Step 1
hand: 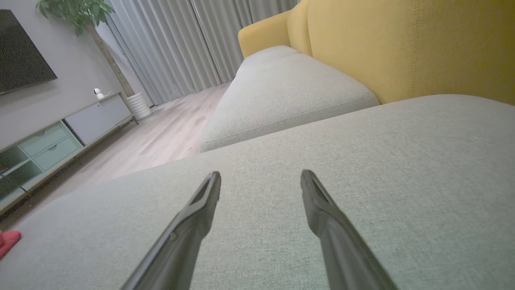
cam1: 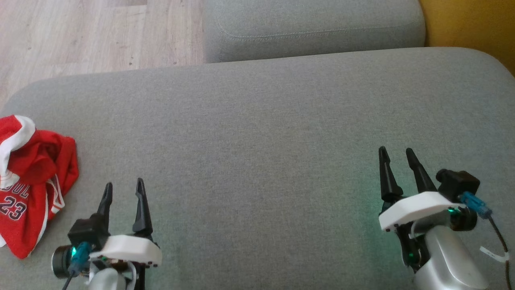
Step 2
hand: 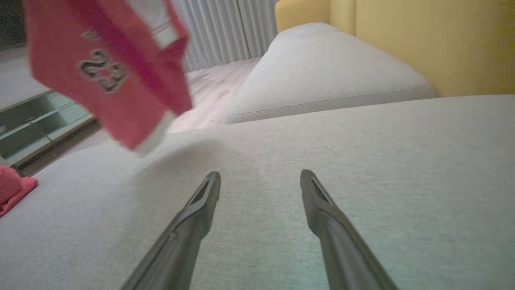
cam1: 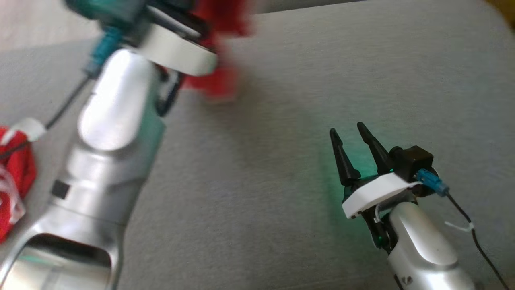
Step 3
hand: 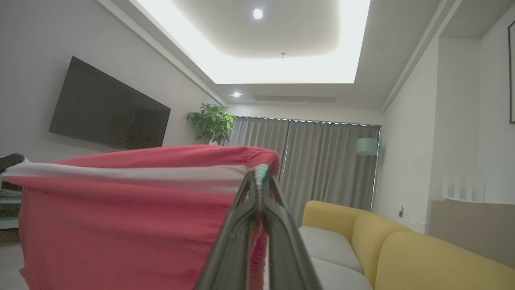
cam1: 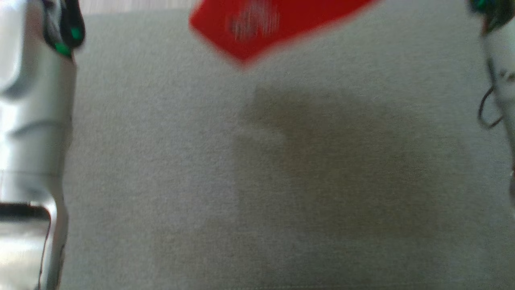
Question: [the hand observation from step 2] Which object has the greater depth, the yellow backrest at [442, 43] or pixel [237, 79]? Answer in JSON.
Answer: {"value": "pixel [237, 79]"}

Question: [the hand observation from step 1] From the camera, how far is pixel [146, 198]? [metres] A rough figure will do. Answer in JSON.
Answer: {"value_m": 0.3}

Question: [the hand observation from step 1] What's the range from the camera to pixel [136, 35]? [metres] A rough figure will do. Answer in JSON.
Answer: {"value_m": 3.2}

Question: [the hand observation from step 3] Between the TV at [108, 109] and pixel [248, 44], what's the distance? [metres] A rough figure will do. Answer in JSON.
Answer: {"value_m": 1.8}

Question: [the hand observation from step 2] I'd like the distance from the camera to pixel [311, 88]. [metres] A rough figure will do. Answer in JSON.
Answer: {"value_m": 0.5}

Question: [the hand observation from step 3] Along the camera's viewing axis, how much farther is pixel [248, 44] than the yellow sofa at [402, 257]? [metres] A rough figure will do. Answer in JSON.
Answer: {"value_m": 1.6}

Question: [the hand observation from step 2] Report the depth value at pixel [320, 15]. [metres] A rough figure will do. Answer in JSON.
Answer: {"value_m": 2.2}

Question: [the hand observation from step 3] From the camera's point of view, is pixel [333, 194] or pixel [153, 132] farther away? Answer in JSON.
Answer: {"value": "pixel [333, 194]"}

